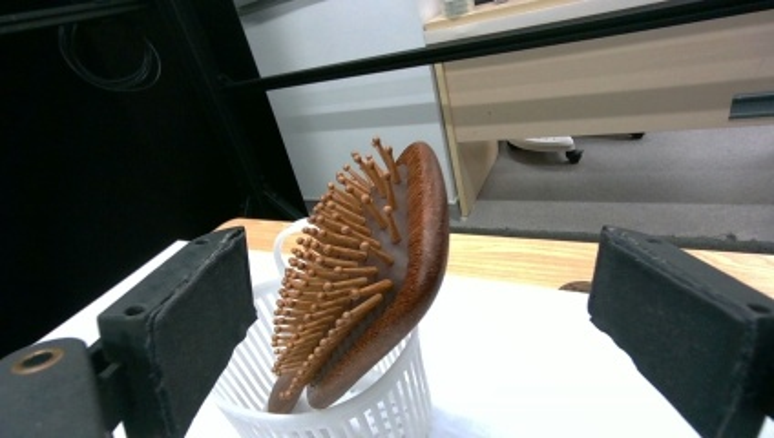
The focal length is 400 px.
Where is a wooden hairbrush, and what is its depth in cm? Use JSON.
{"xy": [364, 274], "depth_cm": 13.4}
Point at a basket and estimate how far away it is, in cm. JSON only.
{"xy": [382, 409], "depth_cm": 20.1}
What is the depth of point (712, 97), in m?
1.056
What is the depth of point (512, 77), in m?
1.237
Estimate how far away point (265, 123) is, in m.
1.438
